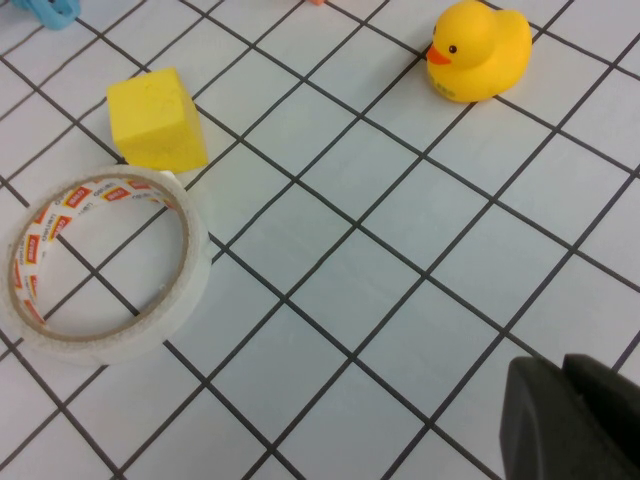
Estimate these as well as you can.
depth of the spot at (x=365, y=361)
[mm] About 244 millimeters.
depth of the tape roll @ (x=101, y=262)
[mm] About 282 millimeters.
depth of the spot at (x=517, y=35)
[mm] About 281 millimeters.
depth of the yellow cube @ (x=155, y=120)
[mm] About 272 millimeters.
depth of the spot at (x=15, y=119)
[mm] About 331 millimeters.
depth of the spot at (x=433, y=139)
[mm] About 288 millimeters.
